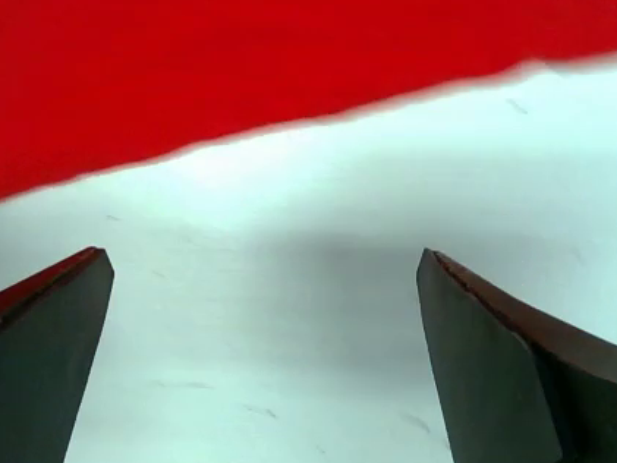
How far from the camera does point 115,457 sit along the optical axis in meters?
0.322

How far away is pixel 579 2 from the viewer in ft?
0.767

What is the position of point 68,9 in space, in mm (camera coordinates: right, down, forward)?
(-111, -103, 255)

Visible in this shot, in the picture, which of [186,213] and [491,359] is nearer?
[491,359]

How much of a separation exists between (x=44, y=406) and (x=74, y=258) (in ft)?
0.118

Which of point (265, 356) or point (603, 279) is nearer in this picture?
point (603, 279)

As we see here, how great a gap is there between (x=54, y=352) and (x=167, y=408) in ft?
0.687

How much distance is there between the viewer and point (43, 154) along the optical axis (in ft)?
0.904

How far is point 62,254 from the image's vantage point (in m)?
0.292

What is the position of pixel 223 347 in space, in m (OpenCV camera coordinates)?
(-0.044, 0.060, 0.297)

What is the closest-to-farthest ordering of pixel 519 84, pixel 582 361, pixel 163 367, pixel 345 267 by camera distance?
1. pixel 582 361
2. pixel 519 84
3. pixel 345 267
4. pixel 163 367

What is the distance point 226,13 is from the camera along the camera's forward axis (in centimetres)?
25.0

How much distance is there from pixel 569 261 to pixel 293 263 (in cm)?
12.8

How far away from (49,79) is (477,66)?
19.8 centimetres

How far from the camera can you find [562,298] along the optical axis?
27.4cm

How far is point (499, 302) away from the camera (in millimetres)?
109

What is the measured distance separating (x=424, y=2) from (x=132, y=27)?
131mm

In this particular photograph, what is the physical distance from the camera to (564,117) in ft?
0.825

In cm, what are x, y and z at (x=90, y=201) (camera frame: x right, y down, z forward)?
(-10.9, -1.5, 28.3)

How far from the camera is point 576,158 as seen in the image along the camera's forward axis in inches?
10.08

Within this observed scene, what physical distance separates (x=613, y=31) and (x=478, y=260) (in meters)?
0.113

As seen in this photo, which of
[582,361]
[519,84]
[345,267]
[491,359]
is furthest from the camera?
[345,267]

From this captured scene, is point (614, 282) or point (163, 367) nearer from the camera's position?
point (614, 282)
